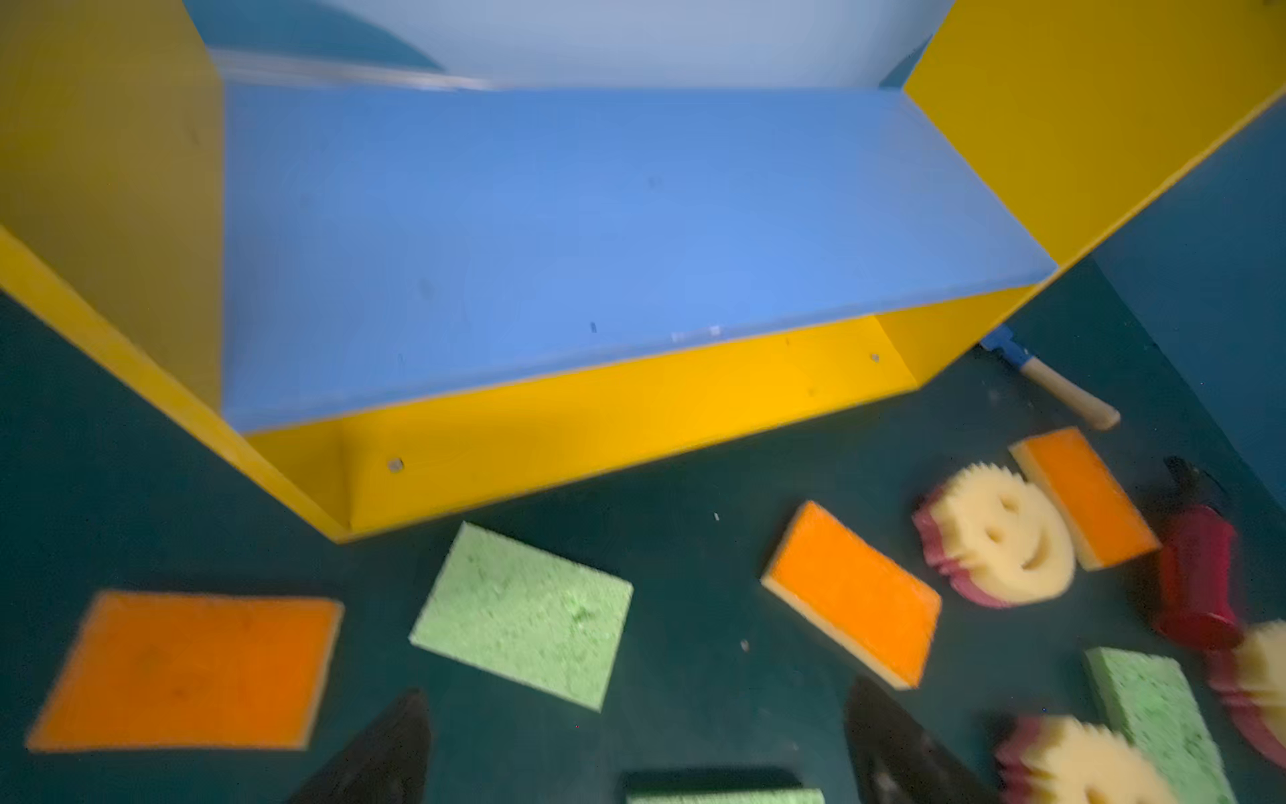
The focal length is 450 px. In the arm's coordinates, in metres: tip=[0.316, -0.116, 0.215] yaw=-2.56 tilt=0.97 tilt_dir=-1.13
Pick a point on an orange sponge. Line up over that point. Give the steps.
Orange sponge: pixel (873, 607)
Going straight down, the gripper lands at: (560, 708)
Error right in the picture: about 0.215 m
Error up in the picture: about 0.056 m
Picture right, in the arm's axes = (cos(yaw), sin(yaw)) = (cos(-2.56), sin(-2.56)) = (-0.836, -0.549)
Picture up, in the arm's axes = (-sin(yaw), cos(yaw)) = (0.549, -0.836)
Move = error right * picture right + error up * picture up = 0.215 * (-0.836, -0.549) + 0.056 * (0.549, -0.836) = (-0.149, -0.165) m
New position = tip + move = (0.316, -0.116) + (-0.149, -0.165) = (0.167, -0.281) m
Length of the move = sqrt((-0.149)^2 + (-0.165)^2) = 0.222 m
Lined up before the move (within 0.02 m)? 0.222 >= 0.02, so no
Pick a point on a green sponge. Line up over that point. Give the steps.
Green sponge: pixel (524, 615)
Going straight down, the gripper lands at: (560, 708)
Error right in the picture: about -0.026 m
Error up in the picture: about 0.047 m
Picture right, in the arm's axes = (cos(yaw), sin(yaw)) = (cos(-2.56), sin(-2.56)) = (-0.836, -0.549)
Picture up, in the arm's axes = (-sin(yaw), cos(yaw)) = (0.549, -0.836)
Move = error right * picture right + error up * picture up = -0.026 * (-0.836, -0.549) + 0.047 * (0.549, -0.836) = (0.048, -0.025) m
New position = tip + move = (0.316, -0.116) + (0.048, -0.025) = (0.364, -0.141) m
Length of the move = sqrt(0.048^2 + (-0.025)^2) = 0.054 m
Lined up before the move (within 0.02 m)? 0.054 >= 0.02, so no
